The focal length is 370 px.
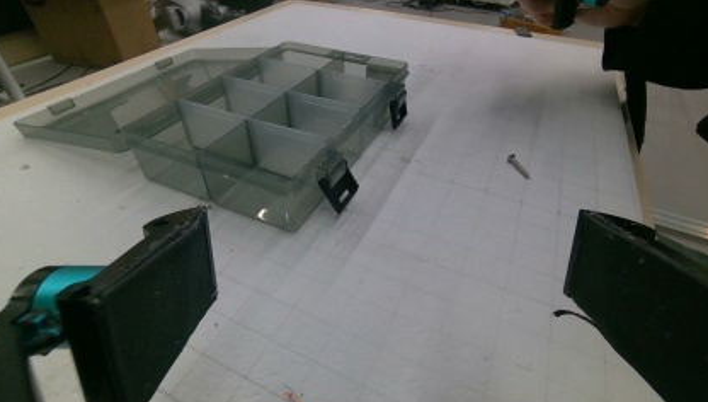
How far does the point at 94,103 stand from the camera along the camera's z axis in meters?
0.35

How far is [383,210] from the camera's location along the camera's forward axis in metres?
0.24

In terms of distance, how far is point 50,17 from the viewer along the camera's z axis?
1.75 metres

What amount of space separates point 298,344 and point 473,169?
18.4 cm

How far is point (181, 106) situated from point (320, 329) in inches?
7.54

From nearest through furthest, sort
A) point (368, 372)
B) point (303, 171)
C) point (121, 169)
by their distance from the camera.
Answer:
1. point (368, 372)
2. point (303, 171)
3. point (121, 169)

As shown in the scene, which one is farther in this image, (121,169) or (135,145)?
(121,169)

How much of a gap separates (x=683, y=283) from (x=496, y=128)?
0.942ft

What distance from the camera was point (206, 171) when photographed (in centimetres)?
21.3

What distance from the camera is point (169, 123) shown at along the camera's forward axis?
263 mm

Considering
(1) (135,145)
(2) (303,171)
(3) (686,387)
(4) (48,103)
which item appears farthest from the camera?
(4) (48,103)

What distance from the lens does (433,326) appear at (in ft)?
0.58

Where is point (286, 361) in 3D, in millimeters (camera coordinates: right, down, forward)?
(-30, 71, 163)

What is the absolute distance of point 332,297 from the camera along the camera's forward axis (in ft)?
0.62

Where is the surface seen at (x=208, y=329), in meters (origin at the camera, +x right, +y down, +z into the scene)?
(-0.069, 0.061, 0.173)

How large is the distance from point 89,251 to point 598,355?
0.27 metres

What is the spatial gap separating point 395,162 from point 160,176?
6.63 inches

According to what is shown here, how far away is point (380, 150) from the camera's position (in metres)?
0.30

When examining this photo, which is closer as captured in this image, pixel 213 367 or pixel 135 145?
pixel 213 367

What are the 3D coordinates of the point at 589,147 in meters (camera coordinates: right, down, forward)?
(0.198, -0.045, 0.310)

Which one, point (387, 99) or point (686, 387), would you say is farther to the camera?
point (387, 99)

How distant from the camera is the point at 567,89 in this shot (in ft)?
1.32

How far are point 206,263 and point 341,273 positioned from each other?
12.0cm
